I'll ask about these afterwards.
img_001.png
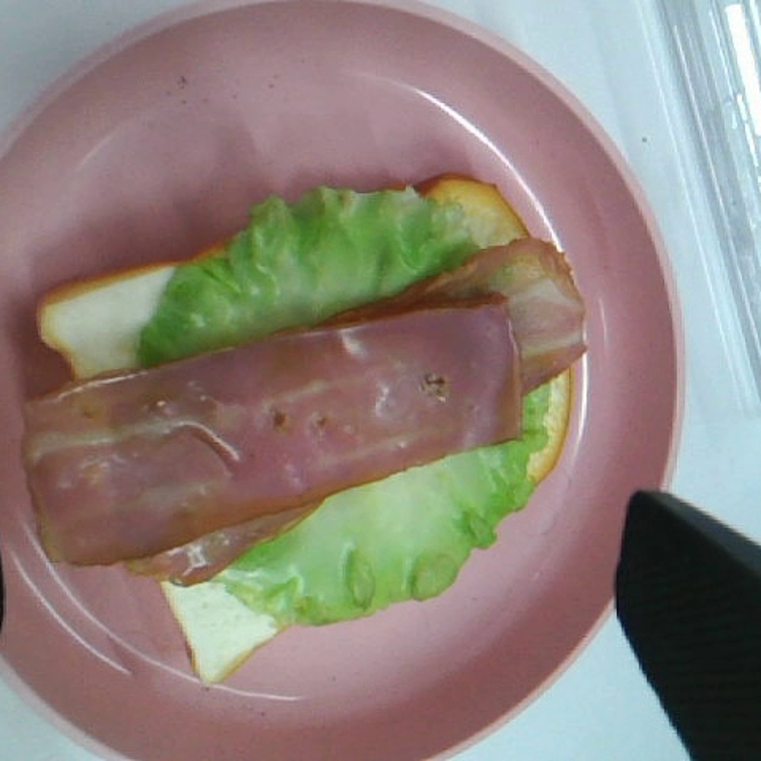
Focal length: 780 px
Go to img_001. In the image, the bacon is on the left.
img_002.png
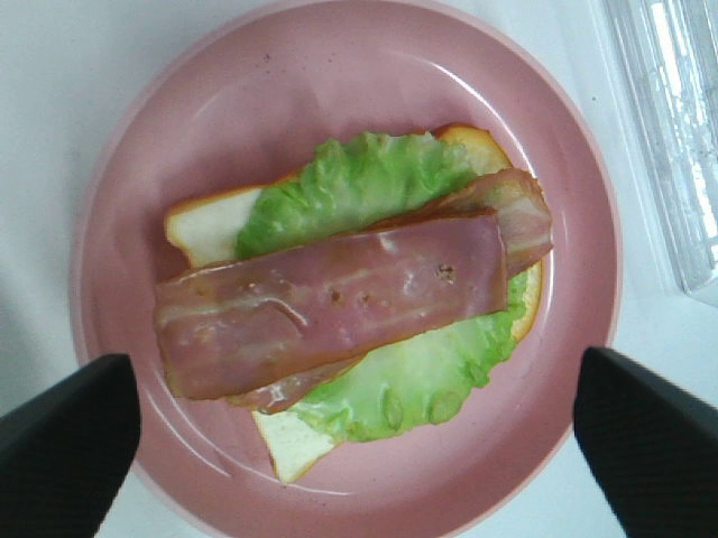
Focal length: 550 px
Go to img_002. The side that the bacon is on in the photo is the left.
